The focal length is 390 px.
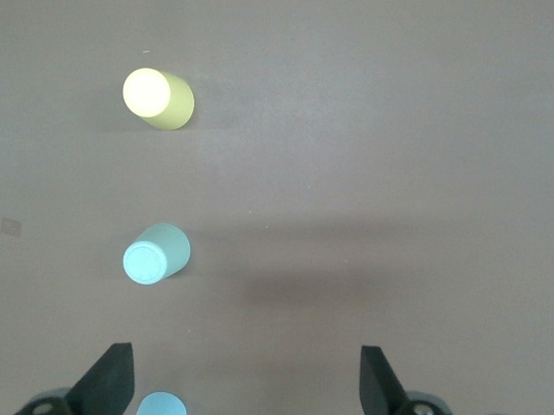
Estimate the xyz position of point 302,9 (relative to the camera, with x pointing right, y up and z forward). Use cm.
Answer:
(3.4, 26.5, 51.7)

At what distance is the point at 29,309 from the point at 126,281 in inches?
6.28

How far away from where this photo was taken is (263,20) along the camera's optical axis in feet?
1.705

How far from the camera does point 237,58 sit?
0.526m

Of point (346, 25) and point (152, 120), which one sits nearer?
point (152, 120)

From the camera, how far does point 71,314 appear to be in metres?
0.579

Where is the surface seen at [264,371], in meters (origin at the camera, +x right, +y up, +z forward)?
(-0.019, -0.251, 0.583)

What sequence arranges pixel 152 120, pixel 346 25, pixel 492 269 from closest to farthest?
pixel 152 120
pixel 346 25
pixel 492 269

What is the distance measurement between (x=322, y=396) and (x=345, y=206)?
0.972ft

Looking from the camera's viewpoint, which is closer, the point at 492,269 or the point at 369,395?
the point at 369,395

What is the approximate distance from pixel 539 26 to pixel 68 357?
0.826m

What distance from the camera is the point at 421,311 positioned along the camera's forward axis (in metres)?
0.565

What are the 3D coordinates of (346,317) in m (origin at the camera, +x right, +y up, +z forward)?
(0.102, -0.164, 0.569)

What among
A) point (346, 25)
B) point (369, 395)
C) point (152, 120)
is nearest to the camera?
point (369, 395)

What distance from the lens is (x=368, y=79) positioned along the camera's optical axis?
0.526 m

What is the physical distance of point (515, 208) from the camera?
542mm

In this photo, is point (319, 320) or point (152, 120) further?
point (319, 320)

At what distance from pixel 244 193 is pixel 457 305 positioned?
352mm

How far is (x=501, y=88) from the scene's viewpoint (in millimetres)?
523

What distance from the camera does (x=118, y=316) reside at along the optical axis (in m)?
0.578

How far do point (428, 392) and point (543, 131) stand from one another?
0.414m

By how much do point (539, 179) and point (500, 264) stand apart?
130mm

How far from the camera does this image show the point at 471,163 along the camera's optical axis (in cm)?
53.6
